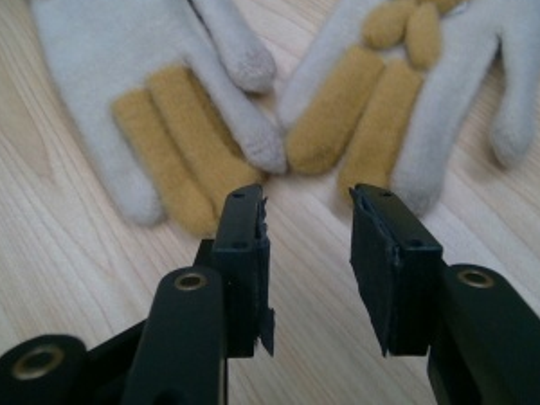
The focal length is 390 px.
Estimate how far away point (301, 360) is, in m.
0.13
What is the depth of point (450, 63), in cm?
16.8
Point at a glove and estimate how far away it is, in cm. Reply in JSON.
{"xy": [152, 130], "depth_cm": 15.4}
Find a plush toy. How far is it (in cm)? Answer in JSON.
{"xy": [350, 98], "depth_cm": 16.1}
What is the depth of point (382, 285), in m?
0.08
